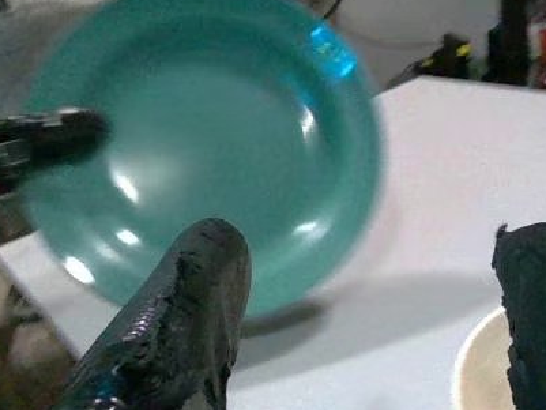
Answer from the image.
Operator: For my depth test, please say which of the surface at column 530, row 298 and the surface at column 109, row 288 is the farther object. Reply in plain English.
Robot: The more distant is the surface at column 109, row 288.
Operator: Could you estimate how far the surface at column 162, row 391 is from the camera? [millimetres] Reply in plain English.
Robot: 62 mm from the camera.
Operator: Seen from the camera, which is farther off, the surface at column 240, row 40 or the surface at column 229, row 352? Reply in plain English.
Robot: The surface at column 240, row 40, it's more distant.
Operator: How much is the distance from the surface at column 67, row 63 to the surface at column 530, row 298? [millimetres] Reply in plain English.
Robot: About 350 mm.
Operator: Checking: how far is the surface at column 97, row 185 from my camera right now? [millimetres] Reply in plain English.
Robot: The camera is 370 mm from the surface at column 97, row 185.
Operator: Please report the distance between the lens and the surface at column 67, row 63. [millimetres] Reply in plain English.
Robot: Roughly 366 mm.
